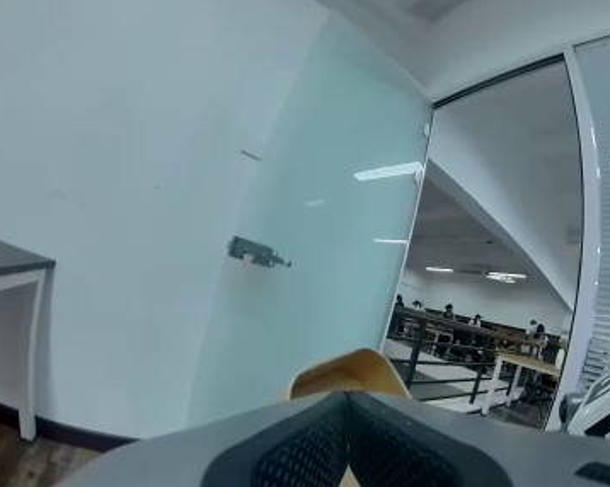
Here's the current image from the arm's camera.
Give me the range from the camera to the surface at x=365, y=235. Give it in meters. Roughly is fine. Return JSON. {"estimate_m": 1.38}
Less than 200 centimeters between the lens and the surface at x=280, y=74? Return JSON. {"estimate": true}
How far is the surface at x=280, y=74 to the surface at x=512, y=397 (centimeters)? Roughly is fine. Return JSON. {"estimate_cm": 533}
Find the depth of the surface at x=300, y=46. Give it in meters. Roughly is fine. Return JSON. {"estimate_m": 1.30}
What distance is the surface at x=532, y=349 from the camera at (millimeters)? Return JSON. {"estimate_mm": 3622}
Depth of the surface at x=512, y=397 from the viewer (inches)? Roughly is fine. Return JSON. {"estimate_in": 120}
